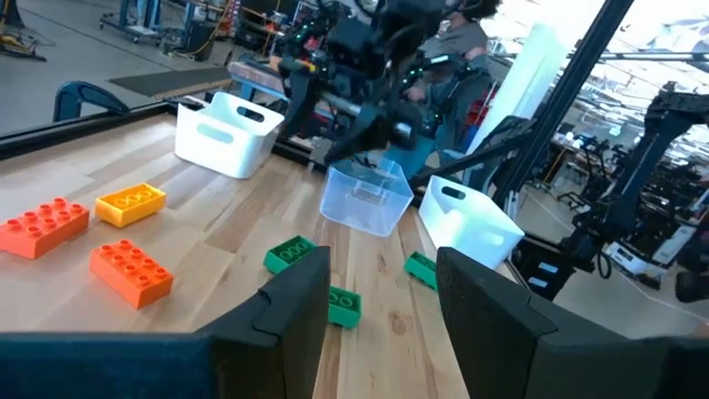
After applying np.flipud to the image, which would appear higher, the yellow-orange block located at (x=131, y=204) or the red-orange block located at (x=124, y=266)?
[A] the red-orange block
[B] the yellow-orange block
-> A
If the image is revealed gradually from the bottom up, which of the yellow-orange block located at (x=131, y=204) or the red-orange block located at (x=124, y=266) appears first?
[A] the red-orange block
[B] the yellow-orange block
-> A
